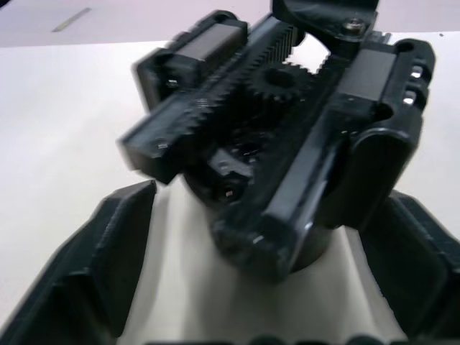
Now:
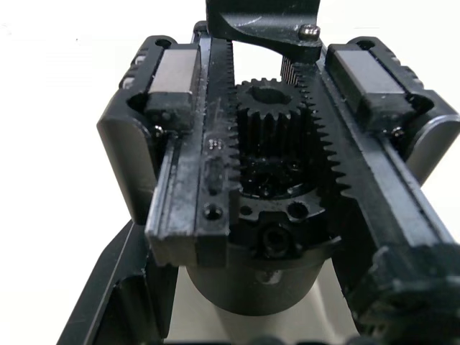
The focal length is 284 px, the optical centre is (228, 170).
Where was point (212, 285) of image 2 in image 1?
on the gripper
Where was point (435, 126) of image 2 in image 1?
moved
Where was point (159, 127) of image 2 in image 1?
moved
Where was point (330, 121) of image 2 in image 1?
moved
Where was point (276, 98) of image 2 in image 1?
on the gripper
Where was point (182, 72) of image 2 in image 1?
moved
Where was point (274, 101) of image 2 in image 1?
on the gripper
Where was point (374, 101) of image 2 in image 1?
moved
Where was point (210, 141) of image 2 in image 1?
moved
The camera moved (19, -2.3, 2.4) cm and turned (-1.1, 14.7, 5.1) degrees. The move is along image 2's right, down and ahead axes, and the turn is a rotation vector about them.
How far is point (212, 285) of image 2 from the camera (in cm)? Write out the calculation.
Match in image 1: it moves with the camera, so can't triangulate
Estimated depth ≈ 8.3 cm
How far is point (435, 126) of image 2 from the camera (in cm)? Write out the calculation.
Match in image 1: it moved, so can't triangulate
Estimated depth ≈ 5.4 cm
